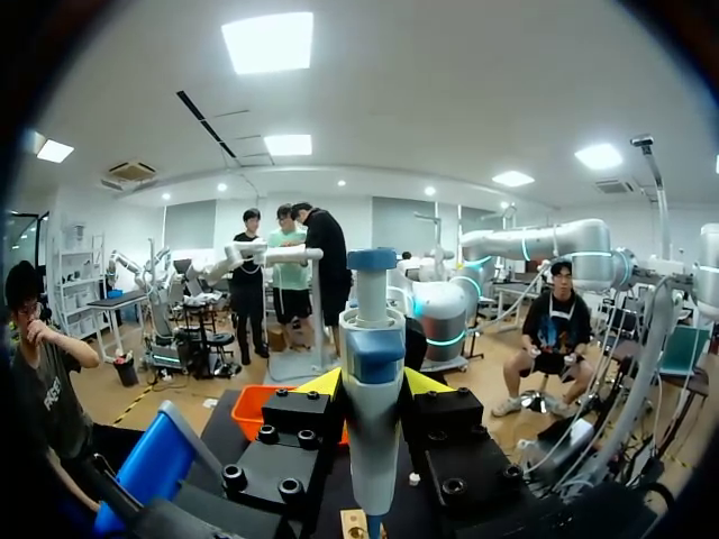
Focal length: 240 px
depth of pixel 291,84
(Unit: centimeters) 140.7 cm
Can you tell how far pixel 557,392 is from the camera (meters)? 1.606 m
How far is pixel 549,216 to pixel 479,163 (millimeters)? 3733 mm
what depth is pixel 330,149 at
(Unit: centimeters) 294.6 cm
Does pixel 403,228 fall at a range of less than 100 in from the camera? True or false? False
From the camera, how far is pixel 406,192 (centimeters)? 499.4 cm
